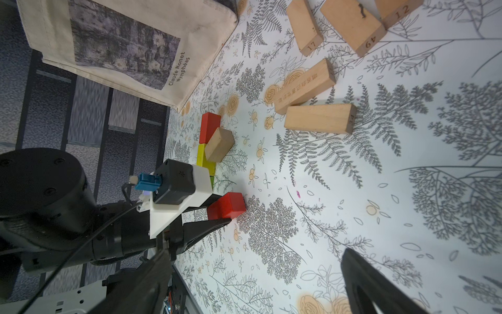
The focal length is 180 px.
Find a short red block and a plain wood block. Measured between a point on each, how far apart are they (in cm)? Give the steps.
Short red block: at (229, 206), depth ≈ 25.9 cm
Plain wood block: at (323, 118), depth ≈ 17.8 cm
Offset across the image ≈ 14.9 cm
Depth offset = 25.9 - 17.8 = 8.1 cm
Total distance = √(offset across the image² + depth offset²) = √(14.9² + 8.1²) = 17.0 cm
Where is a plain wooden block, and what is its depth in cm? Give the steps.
Location: (316, 80)
Edges: (274, 108), (330, 70)
Size in pixels = √((330 - 274)² + (108 - 70)²) = 68 px
True size ≈ 7.5 cm
Depth = focal length × true size / size in pixels = 180 × 7.5 / 68 = 19.9 cm
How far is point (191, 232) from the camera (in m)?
0.221
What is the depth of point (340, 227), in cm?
16.8
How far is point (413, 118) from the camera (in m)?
0.136
